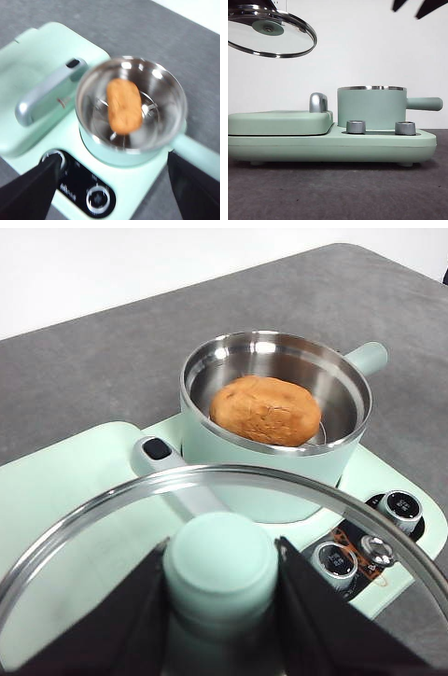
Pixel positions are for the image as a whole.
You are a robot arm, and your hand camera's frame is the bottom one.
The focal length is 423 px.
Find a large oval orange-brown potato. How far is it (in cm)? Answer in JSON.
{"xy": [266, 410], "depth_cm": 33.6}
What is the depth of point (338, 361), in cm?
37.9
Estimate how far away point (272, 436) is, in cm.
33.2
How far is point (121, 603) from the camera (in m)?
0.09
